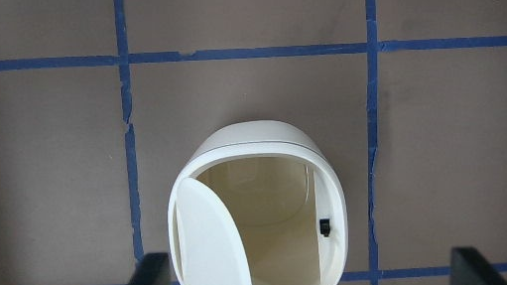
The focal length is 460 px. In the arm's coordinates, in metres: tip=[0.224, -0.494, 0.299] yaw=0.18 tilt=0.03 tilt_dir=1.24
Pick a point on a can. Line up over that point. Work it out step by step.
Can: at (261, 222)
Where the gripper would land: (286, 157)
Error right in the image ~ -0.022 m
Error up in the image ~ -0.092 m
Image right, in the arm's axes = (cos(yaw), sin(yaw)) = (cos(0.18), sin(0.18)) = (0.984, 0.179)
Image up, in the arm's axes = (-sin(yaw), cos(yaw)) = (-0.179, 0.984)
Move = error right * image right + error up * image up = -0.022 * (0.984, 0.179) + (-0.092) * (-0.179, 0.984) = (-0.005, -0.094) m
Target = tip + move = (0.224, -0.494) + (-0.005, -0.094) = (0.219, -0.588) m
Distance to move = sqrt((-0.005)**2 + (-0.094)**2) = 0.094 m
Already lined up (within 0.02 m)? 0.094 >= 0.02, so no
